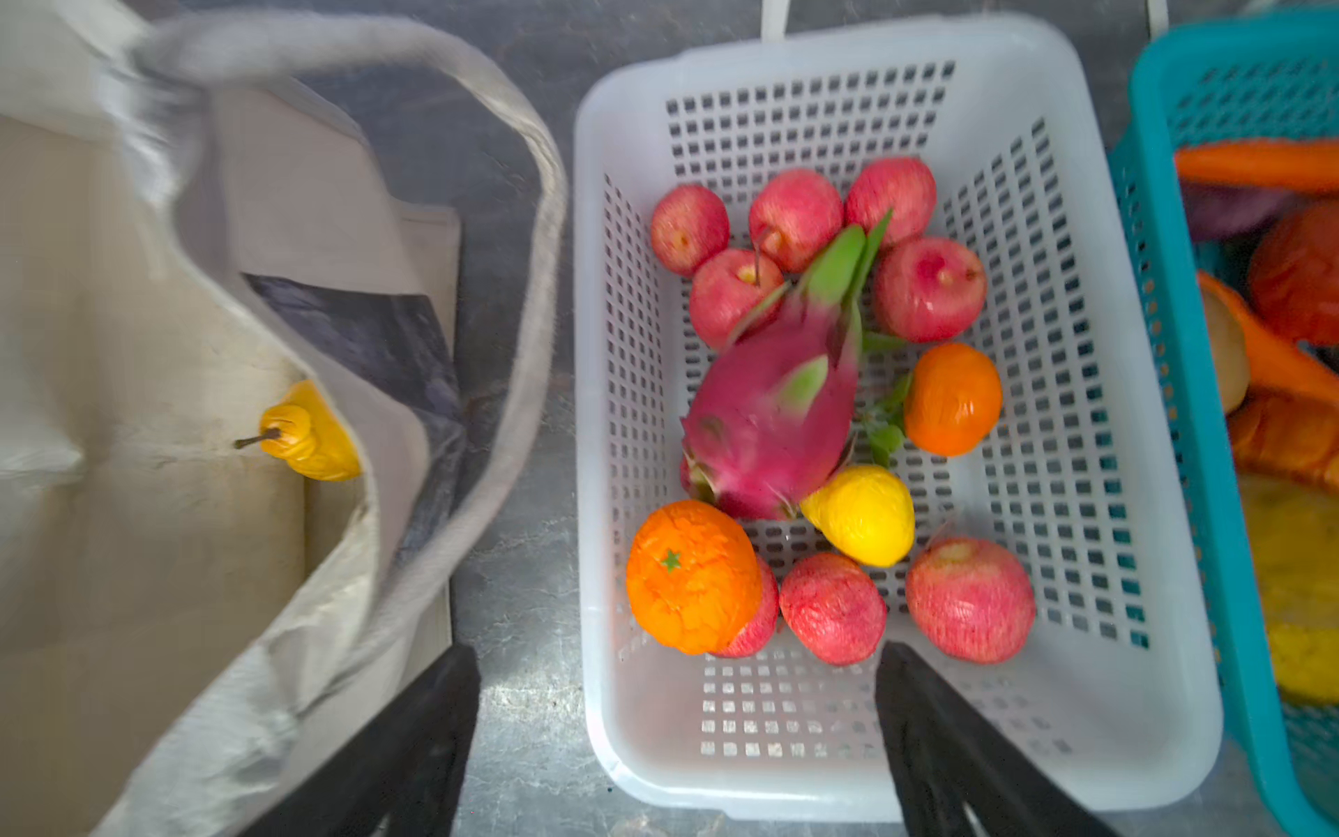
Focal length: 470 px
- the pink dragon fruit located at x=774, y=405 range from camera: 23 centimeters
- the white perforated plastic basket located at x=755, y=739 range from camera: 22 centimeters
- the small leafy orange located at x=694, y=579 camera distance: 21 centimeters
